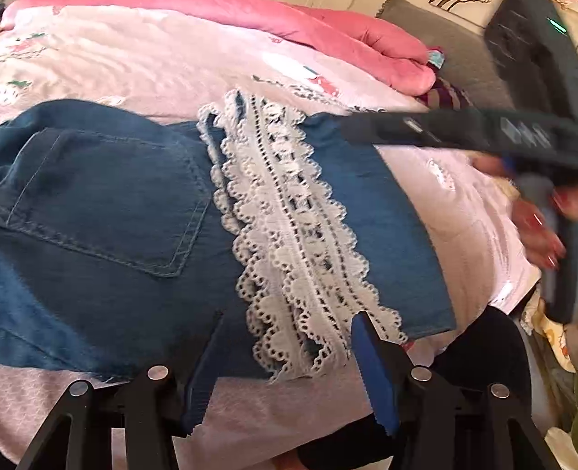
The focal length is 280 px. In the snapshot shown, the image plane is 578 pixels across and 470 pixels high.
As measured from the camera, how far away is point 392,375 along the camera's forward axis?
74 millimetres

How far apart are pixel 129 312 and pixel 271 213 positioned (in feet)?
0.303

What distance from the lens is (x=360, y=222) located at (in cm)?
19.1

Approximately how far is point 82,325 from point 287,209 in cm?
12.2

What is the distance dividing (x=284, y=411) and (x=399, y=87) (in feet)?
3.764

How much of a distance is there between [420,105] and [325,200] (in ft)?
3.547

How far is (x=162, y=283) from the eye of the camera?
4.57 inches

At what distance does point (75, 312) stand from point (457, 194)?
0.444 metres

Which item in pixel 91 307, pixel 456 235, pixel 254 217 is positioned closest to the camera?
pixel 91 307

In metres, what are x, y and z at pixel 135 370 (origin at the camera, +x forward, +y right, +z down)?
(0.079, -0.054, 0.046)

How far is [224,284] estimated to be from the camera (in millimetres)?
134

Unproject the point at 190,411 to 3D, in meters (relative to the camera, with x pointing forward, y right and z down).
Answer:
(0.064, -0.028, 0.049)

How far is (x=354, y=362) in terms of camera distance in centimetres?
16.6

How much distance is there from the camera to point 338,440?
345 millimetres

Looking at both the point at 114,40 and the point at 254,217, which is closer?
the point at 254,217

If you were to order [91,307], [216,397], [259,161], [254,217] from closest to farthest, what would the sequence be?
[91,307] < [216,397] < [254,217] < [259,161]

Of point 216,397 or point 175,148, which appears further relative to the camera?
point 175,148

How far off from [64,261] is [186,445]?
0.360ft

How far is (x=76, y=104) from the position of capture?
0.133 m

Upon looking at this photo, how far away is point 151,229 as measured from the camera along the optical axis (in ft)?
0.424

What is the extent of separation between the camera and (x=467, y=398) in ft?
0.203

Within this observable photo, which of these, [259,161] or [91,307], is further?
[259,161]

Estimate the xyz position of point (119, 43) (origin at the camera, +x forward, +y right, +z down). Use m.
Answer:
(0.311, -0.268, -0.312)
